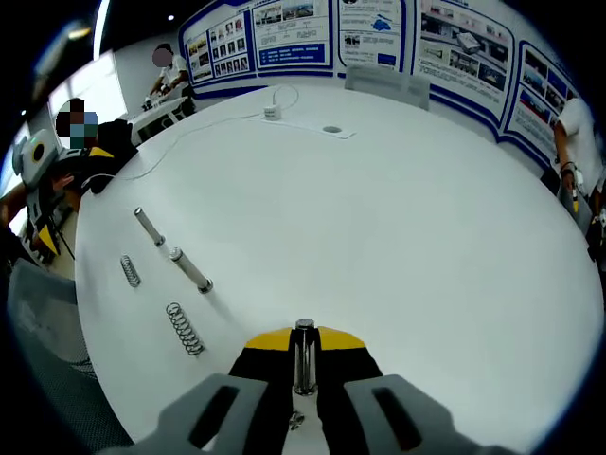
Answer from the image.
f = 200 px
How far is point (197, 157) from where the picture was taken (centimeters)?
35 centimeters

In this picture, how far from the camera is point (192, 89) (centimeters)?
172 centimeters

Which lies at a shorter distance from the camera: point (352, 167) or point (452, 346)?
Point (452, 346)

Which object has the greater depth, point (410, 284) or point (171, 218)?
Point (171, 218)

